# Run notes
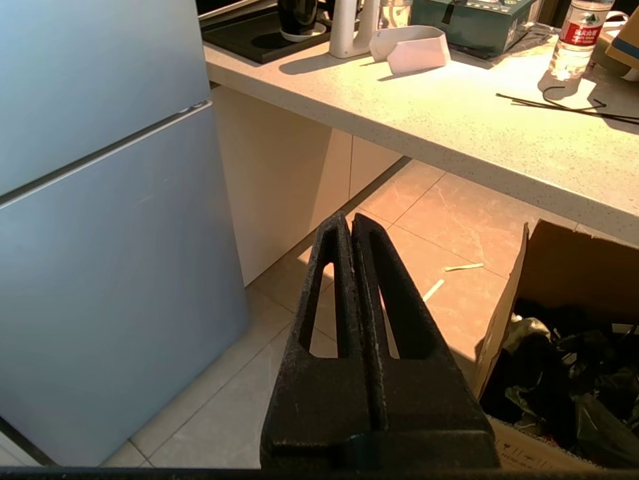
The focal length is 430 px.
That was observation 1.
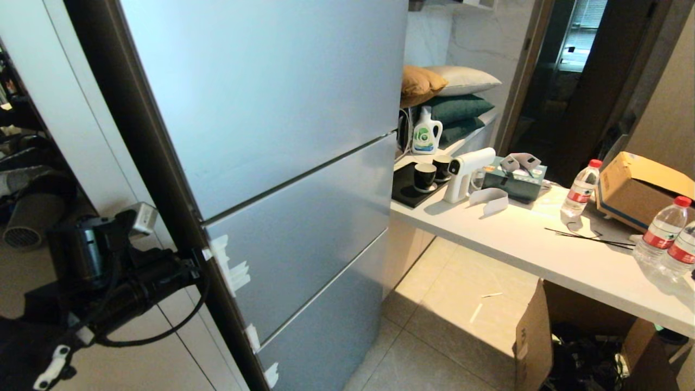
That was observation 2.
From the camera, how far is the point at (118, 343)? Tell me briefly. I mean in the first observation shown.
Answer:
91.9 centimetres from the camera.
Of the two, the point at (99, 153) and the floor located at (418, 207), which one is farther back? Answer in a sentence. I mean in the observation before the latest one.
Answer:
My answer is the floor located at (418, 207).
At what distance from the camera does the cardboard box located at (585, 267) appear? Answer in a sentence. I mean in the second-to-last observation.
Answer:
I'd estimate 114.4 centimetres.
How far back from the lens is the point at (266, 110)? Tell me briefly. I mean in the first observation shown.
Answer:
Approximately 107.7 centimetres.
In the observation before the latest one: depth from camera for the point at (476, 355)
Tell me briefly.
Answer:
129.8 centimetres from the camera.
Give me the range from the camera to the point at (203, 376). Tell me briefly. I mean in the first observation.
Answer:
124.8 centimetres, roughly.
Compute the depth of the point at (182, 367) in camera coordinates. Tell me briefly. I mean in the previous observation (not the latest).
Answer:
About 114.5 centimetres.
